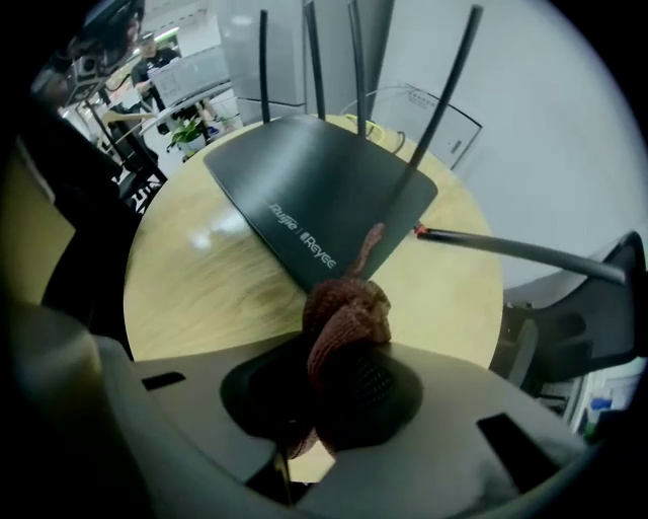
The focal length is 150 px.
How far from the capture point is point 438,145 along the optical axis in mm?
378

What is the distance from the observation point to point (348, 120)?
0.29 meters

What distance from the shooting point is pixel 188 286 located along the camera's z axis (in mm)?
148

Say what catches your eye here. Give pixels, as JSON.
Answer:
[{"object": "bunched reddish-brown knitted cloth", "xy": [349, 319]}]

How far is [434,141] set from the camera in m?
0.38
